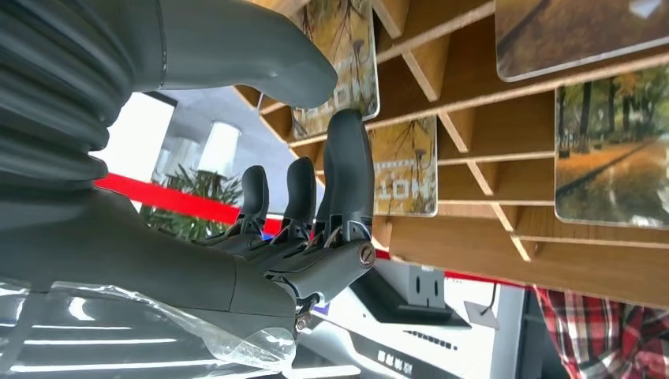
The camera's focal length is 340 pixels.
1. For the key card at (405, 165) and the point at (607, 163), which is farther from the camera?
The key card at (405, 165).
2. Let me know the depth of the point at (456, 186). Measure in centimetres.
15.5 centimetres.
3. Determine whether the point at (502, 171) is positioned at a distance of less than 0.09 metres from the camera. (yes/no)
No.
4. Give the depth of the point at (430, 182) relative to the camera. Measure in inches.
5.5 inches.
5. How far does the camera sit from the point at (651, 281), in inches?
5.3 inches.
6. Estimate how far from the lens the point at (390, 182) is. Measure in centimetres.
15.7 centimetres.
